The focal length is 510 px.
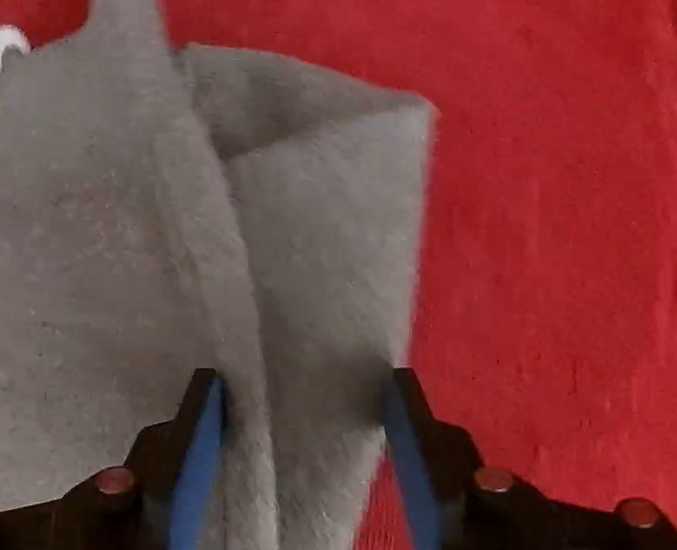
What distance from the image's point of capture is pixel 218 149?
143 mm

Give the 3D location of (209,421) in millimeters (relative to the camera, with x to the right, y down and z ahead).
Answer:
(-28, 33, 108)

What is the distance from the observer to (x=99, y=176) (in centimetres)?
14.1

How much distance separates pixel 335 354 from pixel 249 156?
58 mm

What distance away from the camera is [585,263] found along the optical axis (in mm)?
126

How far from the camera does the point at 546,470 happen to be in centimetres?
12.0

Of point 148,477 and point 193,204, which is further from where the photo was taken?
point 193,204

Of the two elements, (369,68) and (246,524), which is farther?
(369,68)

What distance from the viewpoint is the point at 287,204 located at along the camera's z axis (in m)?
0.133

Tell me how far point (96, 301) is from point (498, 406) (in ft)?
0.380

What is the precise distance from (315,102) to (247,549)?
12.2 centimetres

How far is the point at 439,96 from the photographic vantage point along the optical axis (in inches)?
5.43

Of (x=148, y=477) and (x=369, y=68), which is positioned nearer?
(x=148, y=477)

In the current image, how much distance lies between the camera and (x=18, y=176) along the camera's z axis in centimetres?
14.5

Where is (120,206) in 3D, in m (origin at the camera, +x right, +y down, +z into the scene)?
(-0.064, -0.020, 0.139)

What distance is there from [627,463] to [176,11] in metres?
0.208

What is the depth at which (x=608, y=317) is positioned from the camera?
0.406 ft

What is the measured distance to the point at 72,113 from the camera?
0.143 m

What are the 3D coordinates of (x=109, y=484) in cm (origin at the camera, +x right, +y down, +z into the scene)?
(-3.8, 3.6, 7.5)

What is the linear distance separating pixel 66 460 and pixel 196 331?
5.9cm

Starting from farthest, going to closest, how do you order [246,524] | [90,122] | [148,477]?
[90,122] → [246,524] → [148,477]

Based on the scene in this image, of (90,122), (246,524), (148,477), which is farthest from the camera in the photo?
(90,122)

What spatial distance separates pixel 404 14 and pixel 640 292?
109mm
